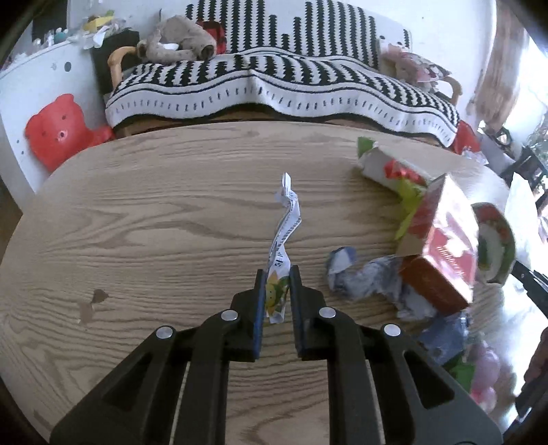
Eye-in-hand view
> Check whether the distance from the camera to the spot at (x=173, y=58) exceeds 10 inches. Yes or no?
Yes
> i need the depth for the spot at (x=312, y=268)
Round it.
6 inches
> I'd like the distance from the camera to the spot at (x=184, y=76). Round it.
22 inches
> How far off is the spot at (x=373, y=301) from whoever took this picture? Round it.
5 inches
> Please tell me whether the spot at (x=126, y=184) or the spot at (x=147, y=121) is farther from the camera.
The spot at (x=147, y=121)
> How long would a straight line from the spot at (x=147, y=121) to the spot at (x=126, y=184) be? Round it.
25 inches
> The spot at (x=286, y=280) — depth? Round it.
5 inches
